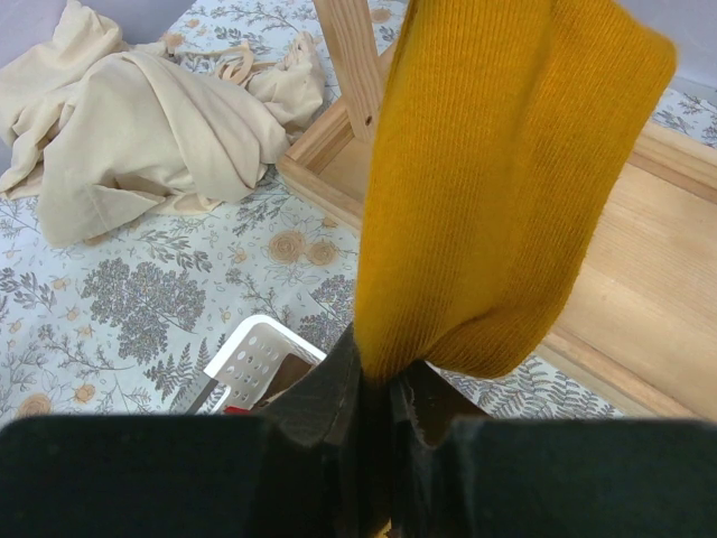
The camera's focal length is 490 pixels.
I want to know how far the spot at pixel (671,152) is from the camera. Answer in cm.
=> 43.3 centimeters
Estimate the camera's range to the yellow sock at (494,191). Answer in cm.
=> 10.8 centimeters
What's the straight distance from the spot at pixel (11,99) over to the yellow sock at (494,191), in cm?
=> 69.4 centimeters
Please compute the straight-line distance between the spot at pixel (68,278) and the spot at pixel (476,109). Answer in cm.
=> 57.6 centimeters
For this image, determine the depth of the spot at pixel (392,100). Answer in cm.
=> 10.7 centimeters
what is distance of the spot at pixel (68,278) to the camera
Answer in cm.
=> 55.6 centimeters
